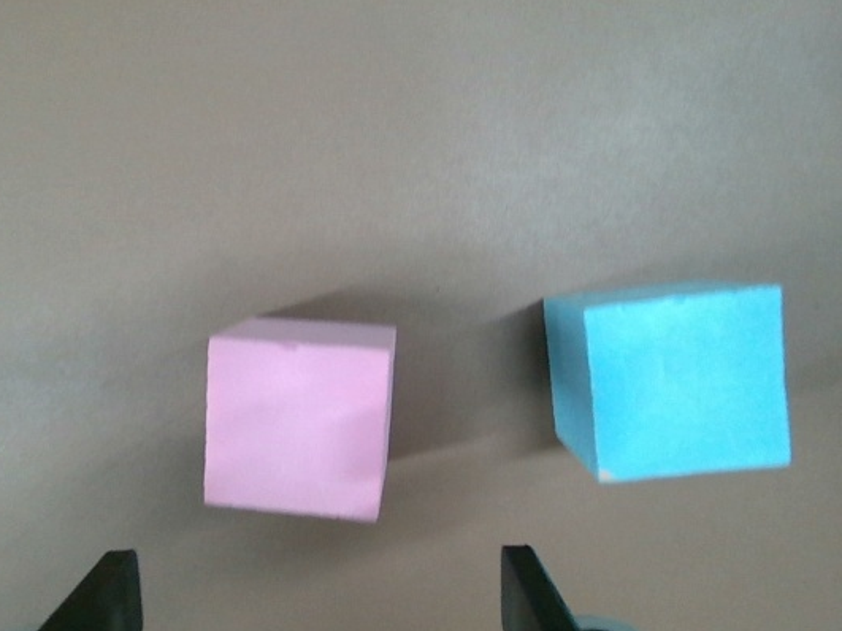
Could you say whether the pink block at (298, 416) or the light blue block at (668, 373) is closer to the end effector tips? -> The pink block
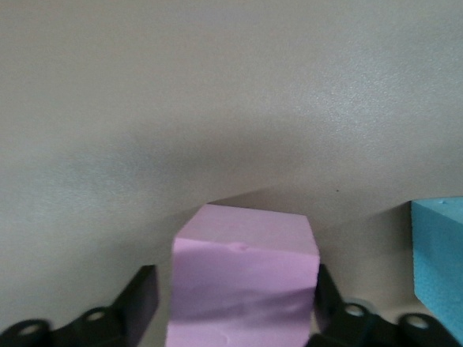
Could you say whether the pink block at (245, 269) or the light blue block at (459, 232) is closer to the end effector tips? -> The pink block
